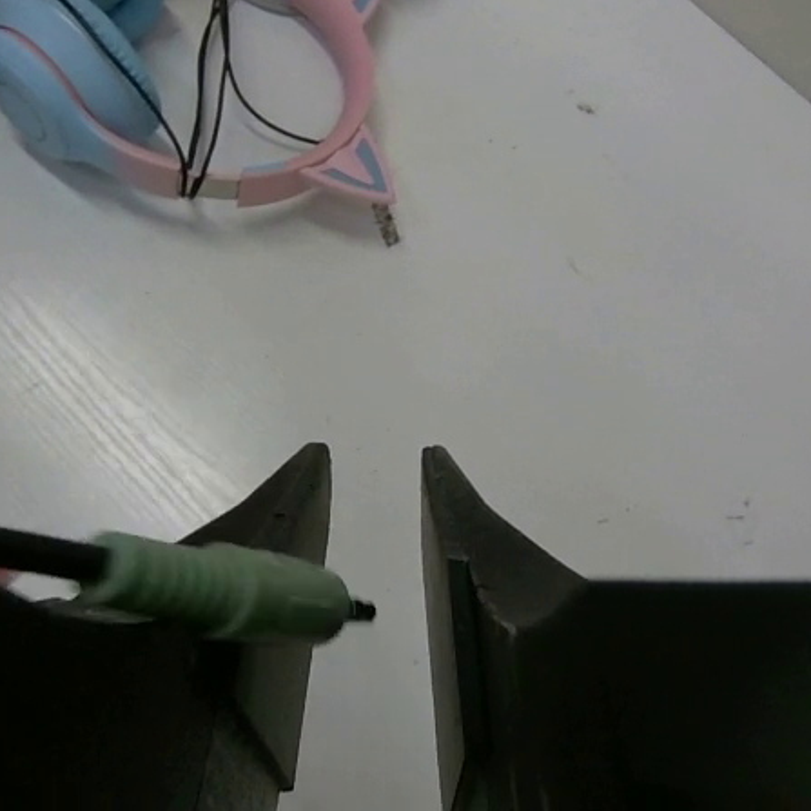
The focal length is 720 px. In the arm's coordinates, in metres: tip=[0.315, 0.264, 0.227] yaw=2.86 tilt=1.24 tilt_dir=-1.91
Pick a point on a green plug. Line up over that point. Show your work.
Green plug: pixel (222, 590)
Going straight down, the gripper lands at: (316, 564)
Error right in the image ≈ -0.024 m
Error up in the image ≈ -0.030 m
Image right, in the arm's axes = (cos(yaw), sin(yaw)) = (cos(2.86), sin(2.86)) = (-0.961, 0.278)
Image up, in the arm's axes = (-sin(yaw), cos(yaw)) = (-0.278, -0.961)
Move = error right · image right + error up · image up = -0.024 · (-0.961, 0.278) + (-0.030) · (-0.278, -0.961) = (0.031, 0.022) m
Target = tip + move = (0.315, 0.264) + (0.031, 0.022) = (0.346, 0.286) m
Length of the move = √(0.031² + 0.022²) = 0.038 m
Lined up already (within 0.02 m)? 0.038 ≥ 0.02, so no
